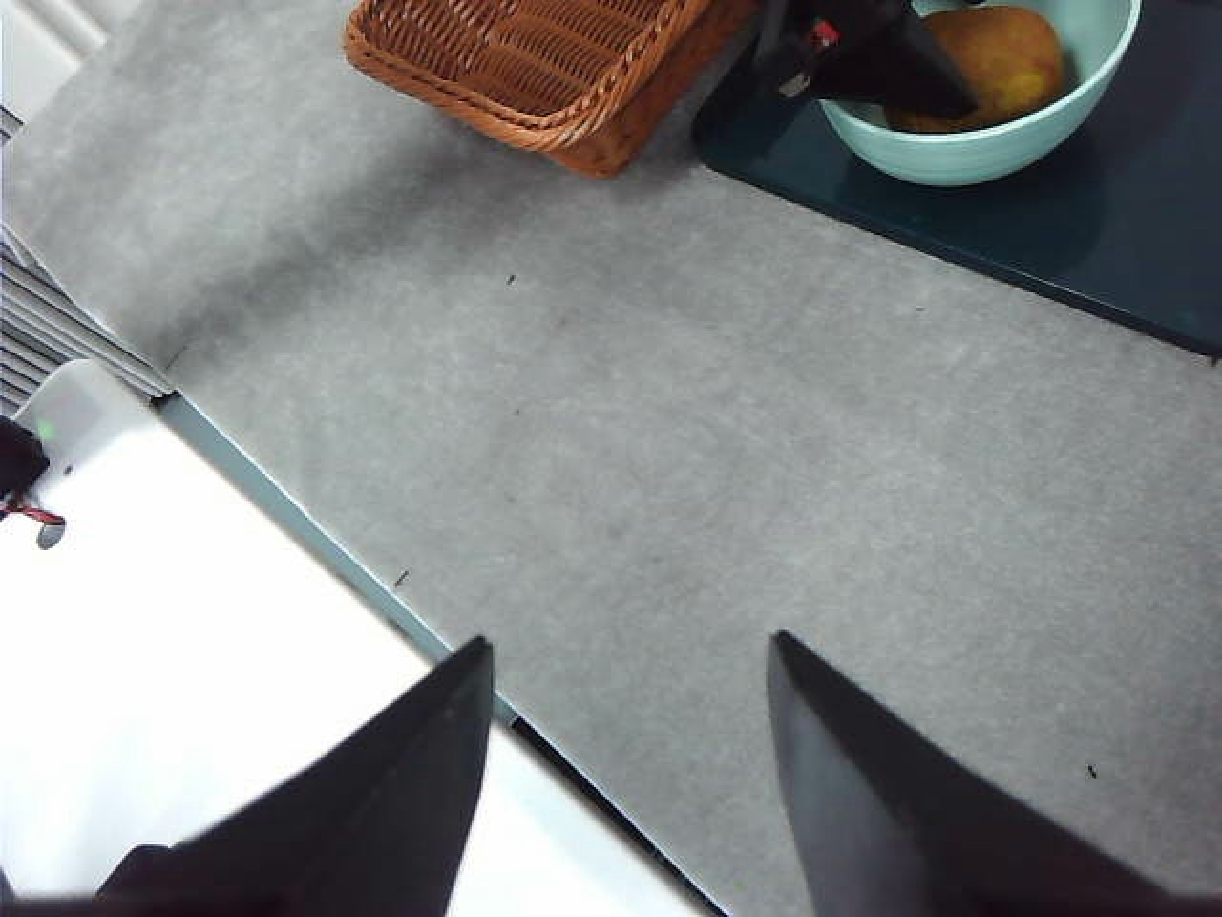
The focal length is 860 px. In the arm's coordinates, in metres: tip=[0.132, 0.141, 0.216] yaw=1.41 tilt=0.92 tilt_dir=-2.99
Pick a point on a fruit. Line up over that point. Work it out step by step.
Fruit: pixel (991, 67)
Where the gripper would land: (848, 809)
Error right in the picture ≈ 0.091 m
Error up in the picture ≈ 0.258 m
Picture right, in the arm's axes = (cos(yaw), sin(yaw)) = (cos(1.41), sin(1.41)) = (0.160, 0.987)
Picture up, in the arm's axes = (-sin(yaw), cos(yaw)) = (-0.987, 0.160)
Move = error right × picture right + error up × picture up = 0.091 × (0.160, 0.987) + 0.258 × (-0.987, 0.160) = (-0.240, 0.131) m
Goal = tip + move = (0.132, 0.141) + (-0.240, 0.131) = (-0.108, 0.272) m
Length of the move = √((-0.240)² + 0.131²) = 0.273 m
Lined up to begin with (within 0.02 m)? 0.273 ≥ 0.02, so no
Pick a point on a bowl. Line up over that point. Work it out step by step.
Bowl: pixel (991, 144)
Where the gripper would land: (848, 809)
Error right in the picture ≈ 0.084 m
Error up in the picture ≈ 0.213 m
Picture right, in the arm's axes = (cos(yaw), sin(yaw)) = (cos(1.41), sin(1.41)) = (0.160, 0.987)
Picture up, in the arm's axes = (-sin(yaw), cos(yaw)) = (-0.987, 0.160)
Move = error right × picture right + error up × picture up = 0.084 × (0.160, 0.987) + 0.213 × (-0.987, 0.160) = (-0.197, 0.117) m
Goal = tip + move = (0.132, 0.141) + (-0.197, 0.117) = (-0.065, 0.258) m
Length of the move = √((-0.197)² + 0.117²) = 0.229 m
Lined up to begin with (within 0.02 m)? 0.229 ≥ 0.02, so no
